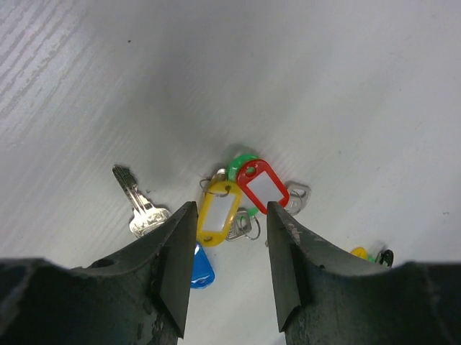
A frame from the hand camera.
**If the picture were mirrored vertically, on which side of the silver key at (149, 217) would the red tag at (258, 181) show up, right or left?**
right

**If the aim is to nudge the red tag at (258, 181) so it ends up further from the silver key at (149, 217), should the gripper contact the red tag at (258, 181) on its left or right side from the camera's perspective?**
left

